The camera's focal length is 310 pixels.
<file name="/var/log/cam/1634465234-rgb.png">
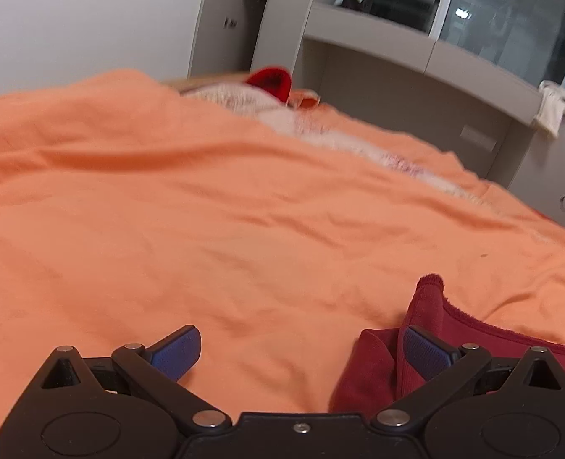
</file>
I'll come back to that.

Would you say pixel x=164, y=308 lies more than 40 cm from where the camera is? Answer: no
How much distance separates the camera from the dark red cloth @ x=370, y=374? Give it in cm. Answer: 17.7 cm
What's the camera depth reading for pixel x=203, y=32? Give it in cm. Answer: 156.5 cm
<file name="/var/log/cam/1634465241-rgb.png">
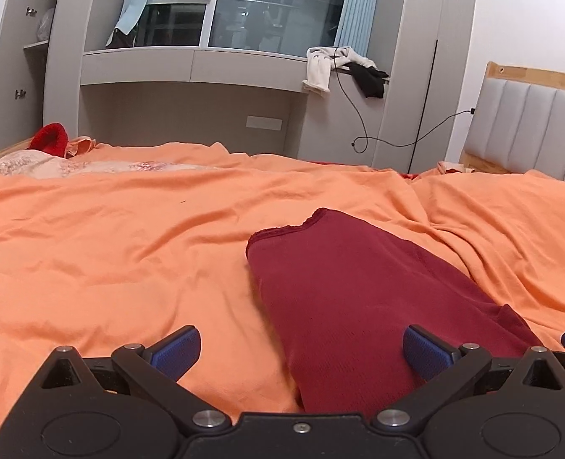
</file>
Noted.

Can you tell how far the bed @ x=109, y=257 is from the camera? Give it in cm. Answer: 31.5 cm
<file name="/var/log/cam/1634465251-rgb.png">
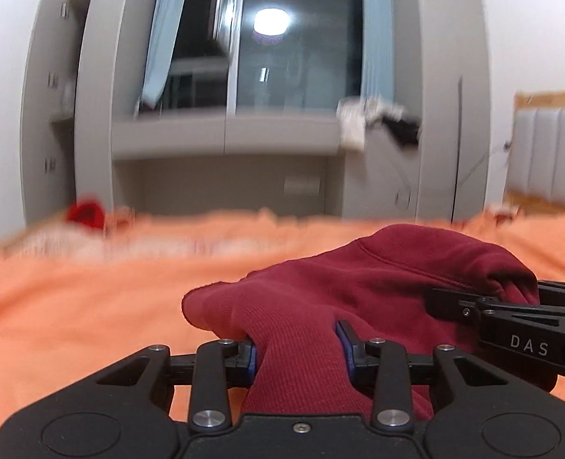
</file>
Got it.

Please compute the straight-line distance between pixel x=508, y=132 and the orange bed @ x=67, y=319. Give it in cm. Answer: 218.9 cm
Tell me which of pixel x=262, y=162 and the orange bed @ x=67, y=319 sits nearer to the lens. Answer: the orange bed @ x=67, y=319
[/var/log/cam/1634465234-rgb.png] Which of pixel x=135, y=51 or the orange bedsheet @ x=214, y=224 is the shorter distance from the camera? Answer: the orange bedsheet @ x=214, y=224
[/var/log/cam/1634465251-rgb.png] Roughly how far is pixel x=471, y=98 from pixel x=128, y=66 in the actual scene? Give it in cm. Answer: 220.5 cm
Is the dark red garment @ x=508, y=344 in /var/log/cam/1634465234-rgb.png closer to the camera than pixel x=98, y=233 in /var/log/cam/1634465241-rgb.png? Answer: yes
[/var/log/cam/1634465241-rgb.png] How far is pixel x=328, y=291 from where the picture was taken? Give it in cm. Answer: 23.8 cm
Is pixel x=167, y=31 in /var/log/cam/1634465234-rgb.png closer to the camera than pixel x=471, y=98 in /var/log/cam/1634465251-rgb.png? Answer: yes
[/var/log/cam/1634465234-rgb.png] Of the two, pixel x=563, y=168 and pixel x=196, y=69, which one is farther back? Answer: pixel x=196, y=69
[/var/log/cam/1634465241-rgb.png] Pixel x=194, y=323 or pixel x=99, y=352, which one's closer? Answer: pixel x=99, y=352
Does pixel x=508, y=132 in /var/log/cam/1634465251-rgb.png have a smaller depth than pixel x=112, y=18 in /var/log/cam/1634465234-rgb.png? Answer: no
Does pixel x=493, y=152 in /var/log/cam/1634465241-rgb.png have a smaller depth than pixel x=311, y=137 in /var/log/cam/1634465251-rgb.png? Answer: yes
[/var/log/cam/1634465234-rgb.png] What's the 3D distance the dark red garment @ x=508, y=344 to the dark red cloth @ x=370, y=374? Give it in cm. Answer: 16.9 cm
